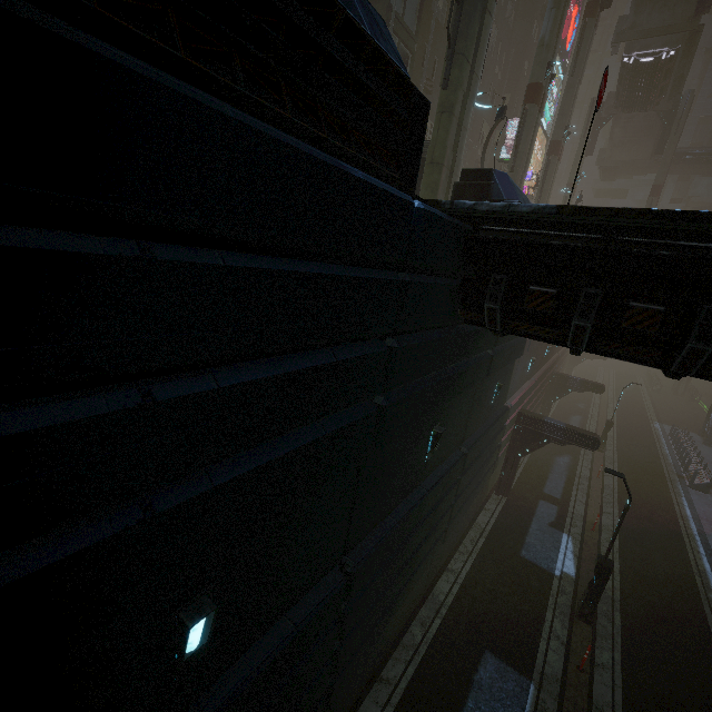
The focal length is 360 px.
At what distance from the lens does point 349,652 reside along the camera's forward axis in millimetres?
7199

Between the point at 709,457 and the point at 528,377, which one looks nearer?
the point at 528,377

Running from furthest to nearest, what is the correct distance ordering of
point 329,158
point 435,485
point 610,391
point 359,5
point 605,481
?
1. point 610,391
2. point 605,481
3. point 435,485
4. point 359,5
5. point 329,158

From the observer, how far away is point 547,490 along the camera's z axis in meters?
20.5

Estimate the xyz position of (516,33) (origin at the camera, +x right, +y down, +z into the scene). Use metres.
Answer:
(14.16, -28.37, 31.36)

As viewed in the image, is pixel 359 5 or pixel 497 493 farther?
pixel 497 493

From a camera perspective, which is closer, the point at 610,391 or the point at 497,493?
the point at 497,493

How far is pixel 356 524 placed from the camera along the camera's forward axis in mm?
6246

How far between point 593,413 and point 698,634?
25.3m

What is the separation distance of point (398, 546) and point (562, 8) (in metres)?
28.5

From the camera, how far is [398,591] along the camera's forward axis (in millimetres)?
9164

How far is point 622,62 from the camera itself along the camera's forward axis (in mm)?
31812

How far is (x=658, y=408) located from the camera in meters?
40.1

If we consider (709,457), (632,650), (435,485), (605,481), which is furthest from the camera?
(709,457)

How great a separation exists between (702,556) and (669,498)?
536cm

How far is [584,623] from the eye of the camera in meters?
12.6

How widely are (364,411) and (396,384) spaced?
794 millimetres

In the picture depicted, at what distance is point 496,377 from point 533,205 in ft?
28.5

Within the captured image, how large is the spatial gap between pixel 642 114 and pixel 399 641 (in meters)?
49.9

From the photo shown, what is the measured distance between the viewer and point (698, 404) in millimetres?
44750

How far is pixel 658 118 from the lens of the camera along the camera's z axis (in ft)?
117

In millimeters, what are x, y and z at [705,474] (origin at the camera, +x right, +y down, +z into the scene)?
(23557, 7977, 23969)

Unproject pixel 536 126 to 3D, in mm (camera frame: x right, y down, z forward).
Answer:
(11093, -14096, 21844)
